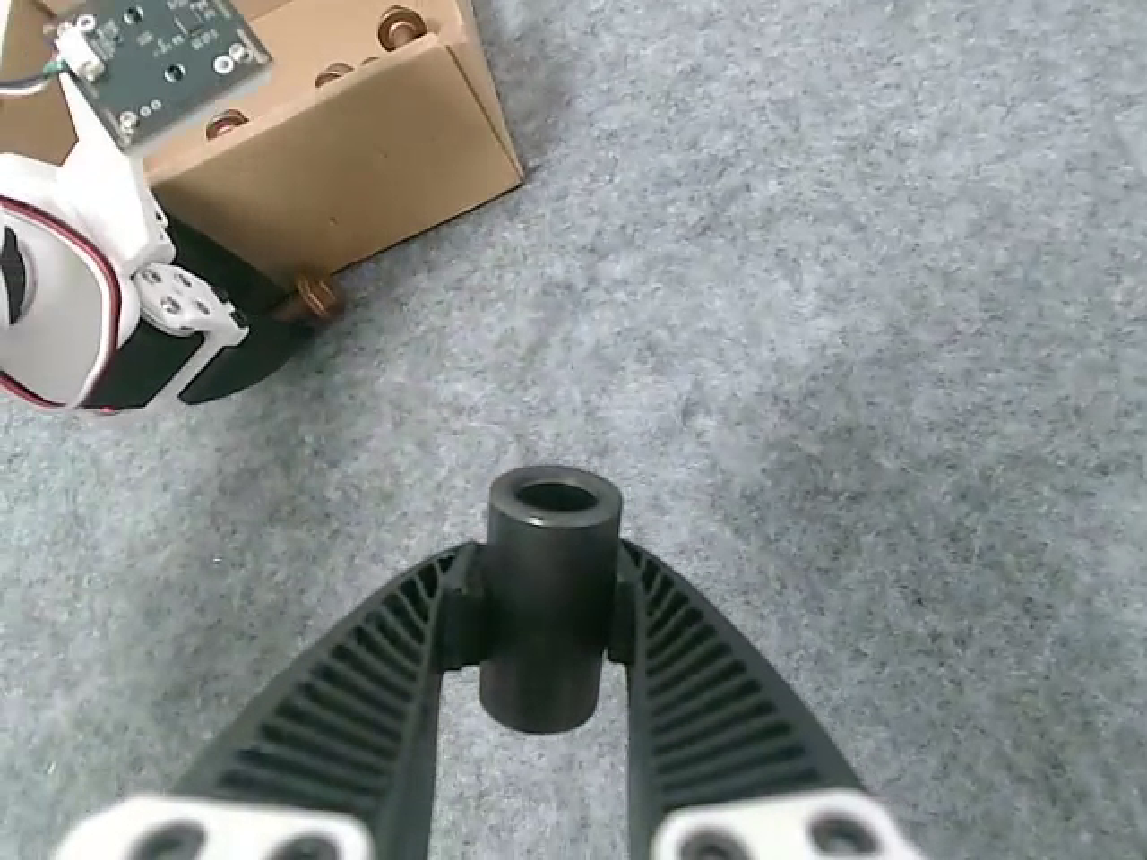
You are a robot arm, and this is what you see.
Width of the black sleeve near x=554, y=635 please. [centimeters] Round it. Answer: About 2 centimeters.
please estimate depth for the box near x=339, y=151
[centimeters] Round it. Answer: About 27 centimeters.
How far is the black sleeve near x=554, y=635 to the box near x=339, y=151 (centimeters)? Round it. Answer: About 21 centimeters.
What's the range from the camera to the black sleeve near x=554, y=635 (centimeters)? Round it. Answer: About 12 centimeters.
